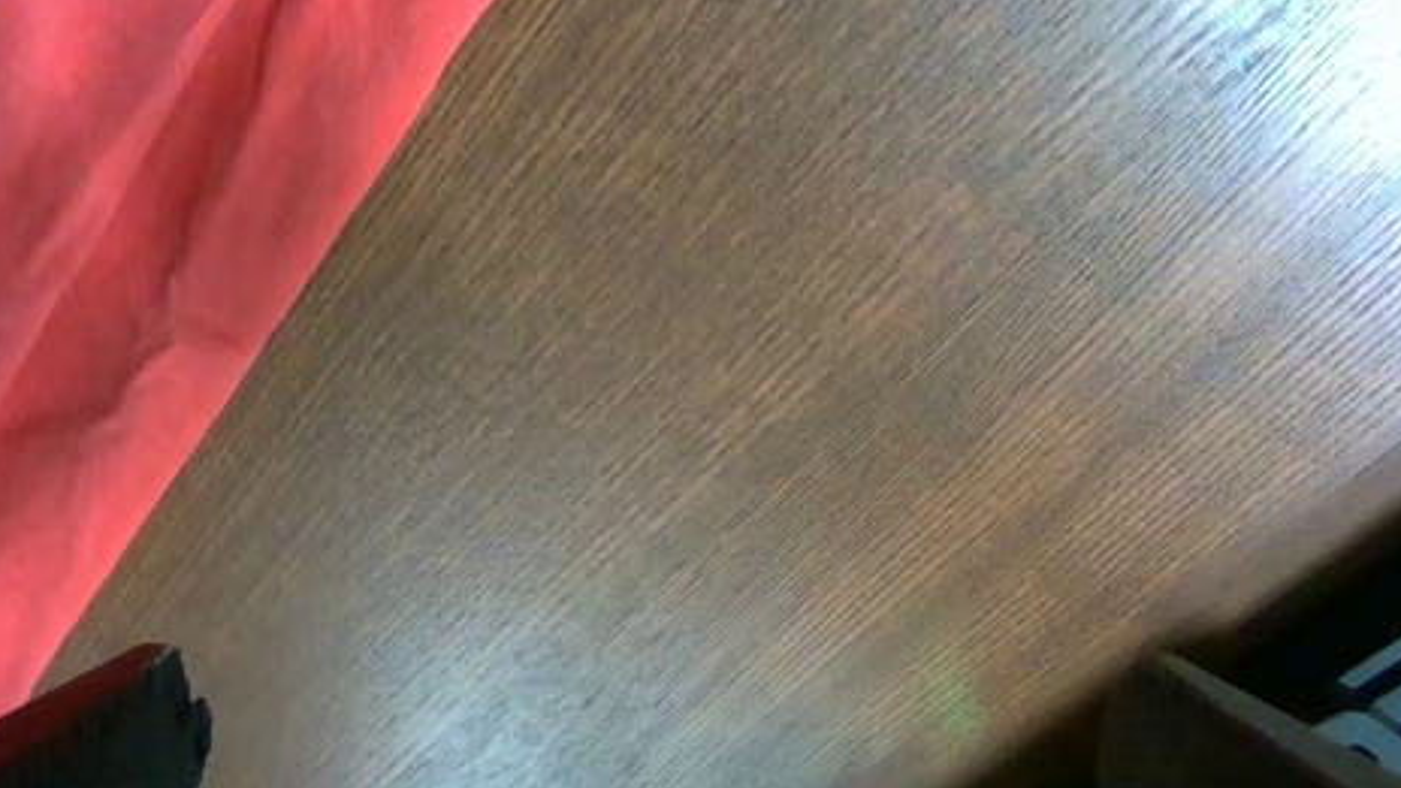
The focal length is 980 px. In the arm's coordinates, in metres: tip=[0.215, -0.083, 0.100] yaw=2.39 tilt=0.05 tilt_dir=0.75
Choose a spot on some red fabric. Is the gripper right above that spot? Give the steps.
Red fabric: pixel (86, 16)
Going straight down, the gripper lands at: (655, 256)
Offset right in the image ≈ -0.090 m
Offset up in the image ≈ 0.048 m
Image right, in the arm's axes = (cos(yaw), sin(yaw)) = (cos(2.39), sin(2.39)) = (-0.731, 0.683)
Image up, in the arm's axes = (-sin(yaw), cos(yaw)) = (-0.683, -0.731)
Move = offset right × image right + offset up × image up = -0.090 × (-0.731, 0.683) + 0.048 × (-0.683, -0.731) = (0.033, -0.097) m
Target = tip + move = (0.215, -0.083) + (0.033, -0.097) = (0.248, -0.180) m
Length of the move = √(0.033² + (-0.097)²) = 0.102 m
Lined up (within 0.02 m)? 0.102 ≥ 0.02, so no
